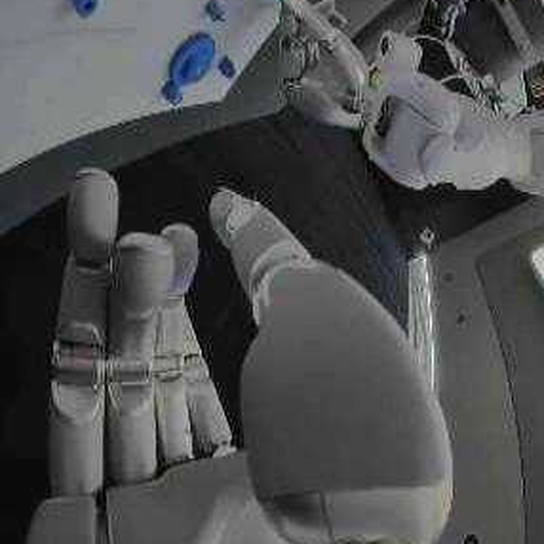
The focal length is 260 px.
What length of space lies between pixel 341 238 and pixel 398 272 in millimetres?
1064

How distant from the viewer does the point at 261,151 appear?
120.0 centimetres

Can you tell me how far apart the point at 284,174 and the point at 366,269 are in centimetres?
79.5

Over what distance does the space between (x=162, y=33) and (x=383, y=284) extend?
76.45 inches

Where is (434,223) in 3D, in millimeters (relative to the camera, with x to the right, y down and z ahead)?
(1652, -419, 2336)

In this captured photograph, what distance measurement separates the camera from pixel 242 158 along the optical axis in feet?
3.531

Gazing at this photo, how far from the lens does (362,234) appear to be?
5.963ft

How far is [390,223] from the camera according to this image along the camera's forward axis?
8.103 ft

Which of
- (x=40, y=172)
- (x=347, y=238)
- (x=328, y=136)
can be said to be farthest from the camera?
(x=328, y=136)

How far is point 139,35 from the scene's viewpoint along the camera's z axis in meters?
0.170

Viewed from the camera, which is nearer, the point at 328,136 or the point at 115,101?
the point at 115,101

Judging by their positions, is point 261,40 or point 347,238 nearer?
point 261,40

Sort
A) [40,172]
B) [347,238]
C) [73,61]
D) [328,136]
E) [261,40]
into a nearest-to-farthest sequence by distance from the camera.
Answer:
[73,61]
[40,172]
[261,40]
[347,238]
[328,136]

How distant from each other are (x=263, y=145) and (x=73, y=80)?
3.777 ft

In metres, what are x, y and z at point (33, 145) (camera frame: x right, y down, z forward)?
(-0.203, -0.097, 0.152)

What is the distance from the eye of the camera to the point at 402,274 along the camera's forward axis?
2343 millimetres

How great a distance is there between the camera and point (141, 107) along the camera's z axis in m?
0.256

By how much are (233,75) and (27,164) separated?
26.9cm

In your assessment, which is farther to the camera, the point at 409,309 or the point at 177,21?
the point at 409,309

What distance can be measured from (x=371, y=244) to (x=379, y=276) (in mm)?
208

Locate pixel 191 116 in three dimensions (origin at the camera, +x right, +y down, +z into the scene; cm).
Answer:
(-12.9, -21.2, 39.0)

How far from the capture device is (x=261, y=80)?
48.5cm

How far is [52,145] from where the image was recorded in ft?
0.571
